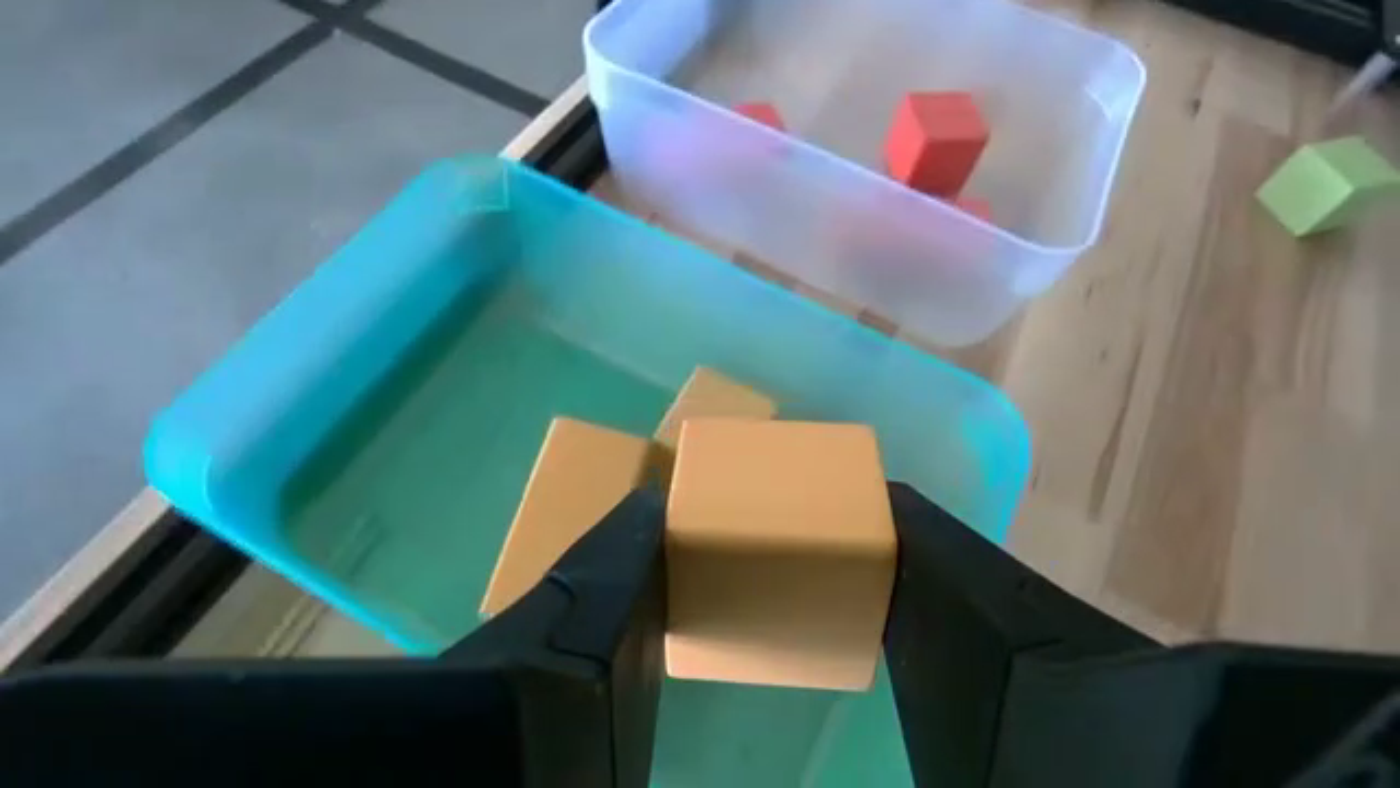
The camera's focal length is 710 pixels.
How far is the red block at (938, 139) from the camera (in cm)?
30.0
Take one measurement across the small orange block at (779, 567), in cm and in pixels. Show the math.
Real size ~ 3.7 cm
Opposite edges: (773, 683), (787, 423)
Size in the image = sqrt((787 - 773)**2 + (683 - 423)**2) = 260 px
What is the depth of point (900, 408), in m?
0.21
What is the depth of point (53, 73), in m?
1.51
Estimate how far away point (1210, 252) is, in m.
0.31
